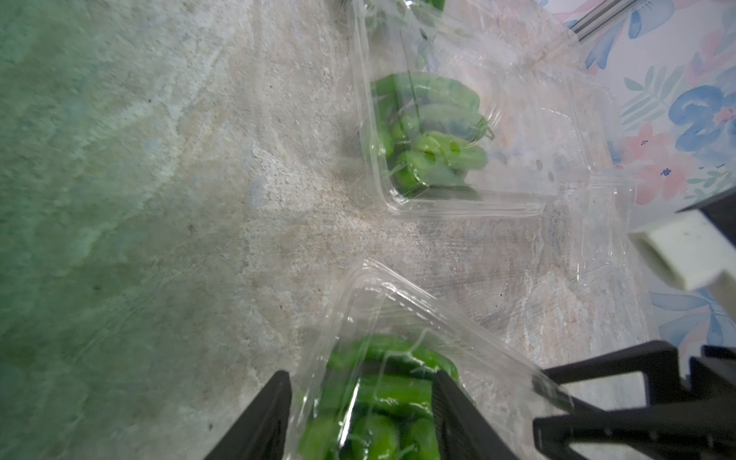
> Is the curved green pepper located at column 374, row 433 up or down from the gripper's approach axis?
down
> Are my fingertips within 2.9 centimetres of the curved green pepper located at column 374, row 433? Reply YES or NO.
NO
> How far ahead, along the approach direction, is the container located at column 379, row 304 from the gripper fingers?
~3.2 inches
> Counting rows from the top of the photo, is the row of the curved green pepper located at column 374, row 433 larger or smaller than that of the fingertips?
larger
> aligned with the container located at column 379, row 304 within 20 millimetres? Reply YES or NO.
NO
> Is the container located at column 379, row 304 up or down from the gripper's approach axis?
down
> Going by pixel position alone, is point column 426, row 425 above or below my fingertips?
below
